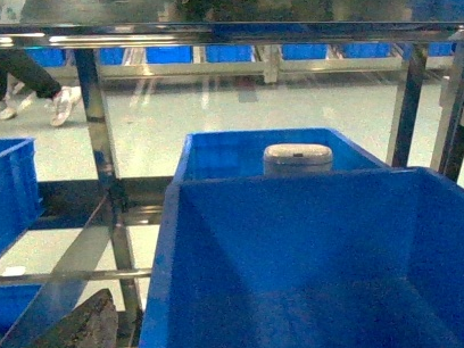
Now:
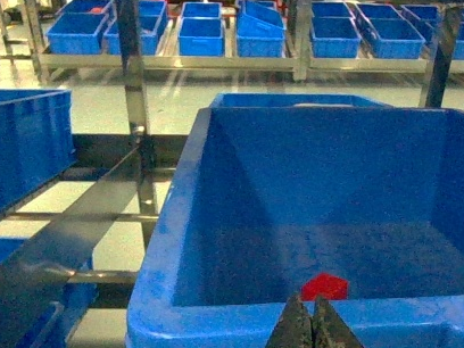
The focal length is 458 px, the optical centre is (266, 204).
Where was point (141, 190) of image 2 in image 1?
[114, 239]
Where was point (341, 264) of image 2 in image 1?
[321, 341]
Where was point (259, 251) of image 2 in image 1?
[238, 330]
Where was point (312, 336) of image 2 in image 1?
on the gripper
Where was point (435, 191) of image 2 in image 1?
[410, 249]
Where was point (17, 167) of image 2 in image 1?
out of view
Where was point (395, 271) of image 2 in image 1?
[375, 347]
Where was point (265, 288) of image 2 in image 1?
out of view
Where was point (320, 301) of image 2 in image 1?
on the gripper
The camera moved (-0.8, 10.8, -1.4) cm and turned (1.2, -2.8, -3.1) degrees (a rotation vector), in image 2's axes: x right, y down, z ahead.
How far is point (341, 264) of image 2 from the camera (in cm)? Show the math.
In image 1: (321, 341)
Lens distortion: small
Without the rotation = (321, 341) rotated by (-1.2, 2.8, 3.1) degrees = (336, 356)
Disparity in y = 356 - 264 = 92 px
Pixels from centre = 356 - 204 = 152 px
Depth = (focal length * move down - pixels from centre * move ahead) / disparity = (458 * 10.8 - 152 * (-1.4)) / 92 = (4946.4 - (-212.8)) / 92 = 5159.2 / 92 = 56.1 cm
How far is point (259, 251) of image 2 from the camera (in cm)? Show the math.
In image 1: (238, 330)
Lens distortion: small
Without the rotation = (238, 330) rotated by (-1.2, 2.8, 3.1) degrees = (253, 339)
Disparity in y = 339 - 251 = 88 px
Pixels from centre = 339 - 204 = 135 px
Depth = (focal length * move down - pixels from centre * move ahead) / disparity = (458 * 10.8 - 135 * (-1.4)) / 88 = (4946.4 - (-189)) / 88 = 5135.4 / 88 = 58.4 cm
